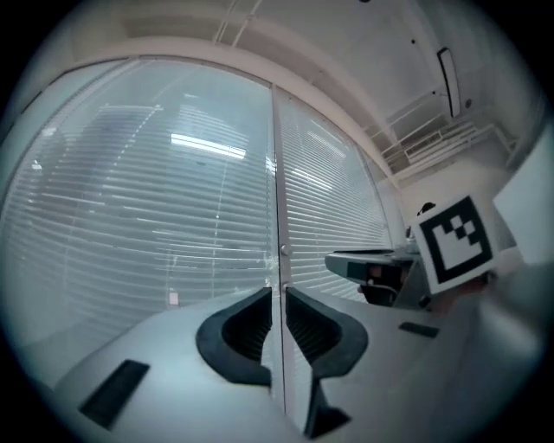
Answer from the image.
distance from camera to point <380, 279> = 10 centimeters
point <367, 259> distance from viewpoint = 12 centimeters
